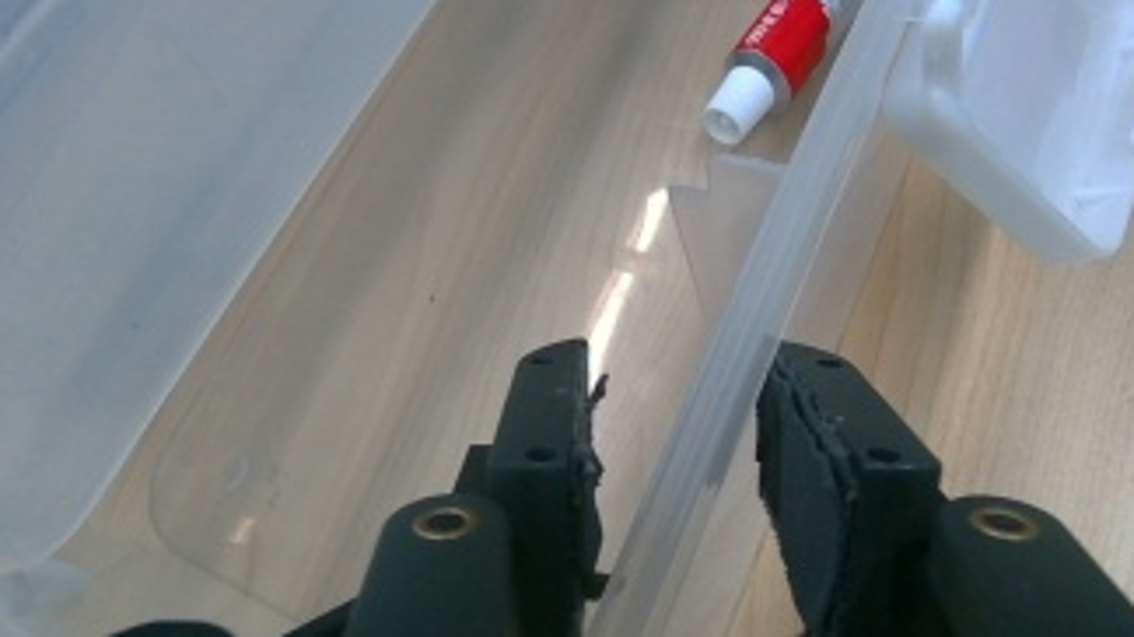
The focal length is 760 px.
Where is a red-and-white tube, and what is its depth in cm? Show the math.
Location: (778, 50)
Edge pixels: (740, 39), (799, 84)
Size in the image = sqrt((799 - 740)^2 + (84 - 39)^2) = 74 px
True size ≈ 2.0 cm
Depth = focal length * true size / size in the image = 760 * 2.0 / 74 = 20.5 cm
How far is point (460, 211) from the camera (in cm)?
23.8
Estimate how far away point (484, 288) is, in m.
0.225
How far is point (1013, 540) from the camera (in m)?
0.070
